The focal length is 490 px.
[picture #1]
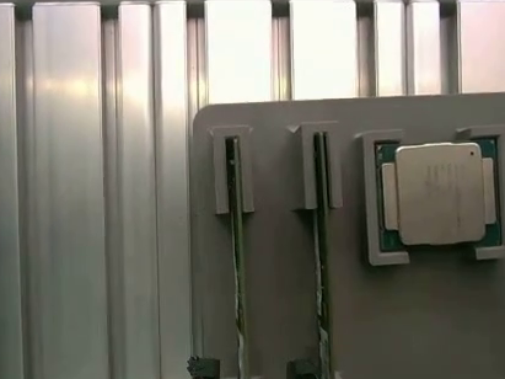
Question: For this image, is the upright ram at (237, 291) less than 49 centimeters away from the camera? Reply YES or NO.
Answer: YES

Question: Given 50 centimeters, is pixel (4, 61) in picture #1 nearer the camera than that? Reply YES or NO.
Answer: YES

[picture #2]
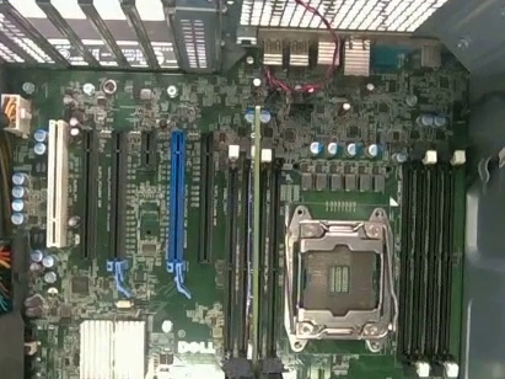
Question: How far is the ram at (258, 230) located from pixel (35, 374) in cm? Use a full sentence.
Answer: The ram at (258, 230) and pixel (35, 374) are 18.6 centimeters apart.

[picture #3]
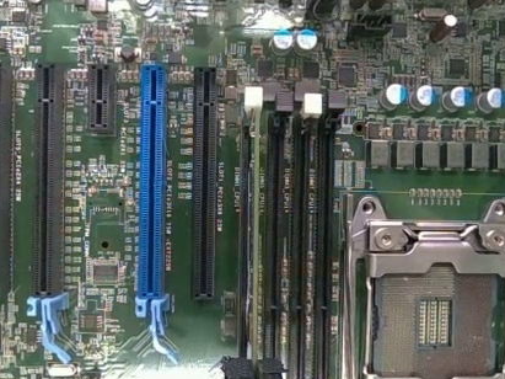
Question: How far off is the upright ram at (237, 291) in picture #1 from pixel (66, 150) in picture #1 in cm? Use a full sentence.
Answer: The vector from pixel (66, 150) in picture #1 to the upright ram at (237, 291) in picture #1 has a length of 10.3 centimeters.

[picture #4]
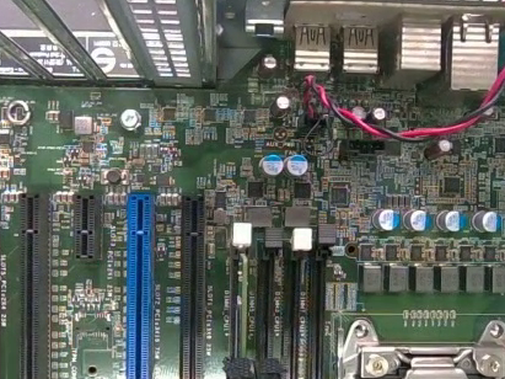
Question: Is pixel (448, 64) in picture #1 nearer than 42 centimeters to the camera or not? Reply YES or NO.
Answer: YES

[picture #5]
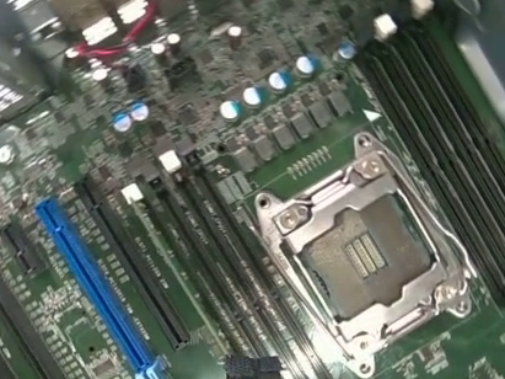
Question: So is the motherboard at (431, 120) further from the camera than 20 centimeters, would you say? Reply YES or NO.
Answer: YES

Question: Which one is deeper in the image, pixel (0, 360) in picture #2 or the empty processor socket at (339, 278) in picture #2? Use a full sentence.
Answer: Of the pair the empty processor socket at (339, 278) in picture #2 and pixel (0, 360) in picture #2, the one farther out is the empty processor socket at (339, 278) in picture #2.

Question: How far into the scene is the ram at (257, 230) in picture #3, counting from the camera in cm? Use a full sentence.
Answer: The image puts the ram at (257, 230) in picture #3 at a depth of 18.8 centimeters.

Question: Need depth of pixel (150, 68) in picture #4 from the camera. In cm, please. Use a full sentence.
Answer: From where the picture was taken, pixel (150, 68) in picture #4 is about 16.9 centimeters away.

